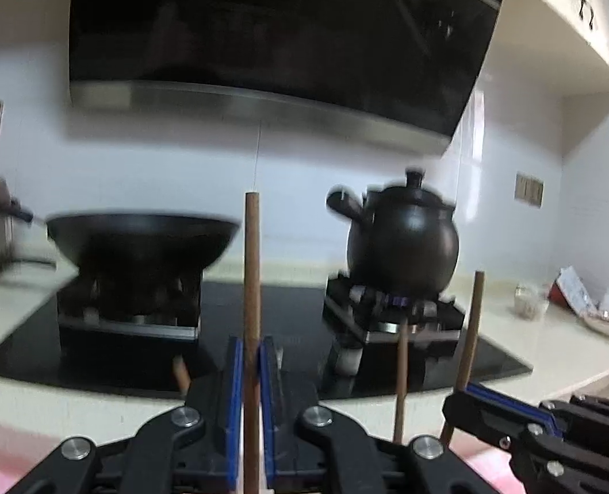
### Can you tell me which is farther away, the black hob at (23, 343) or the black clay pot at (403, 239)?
black clay pot

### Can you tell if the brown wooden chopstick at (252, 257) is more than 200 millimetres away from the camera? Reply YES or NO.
NO.

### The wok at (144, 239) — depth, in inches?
15.5

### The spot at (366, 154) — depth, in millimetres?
891

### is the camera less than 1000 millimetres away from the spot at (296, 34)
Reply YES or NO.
YES.

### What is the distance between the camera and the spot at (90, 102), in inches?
24.0

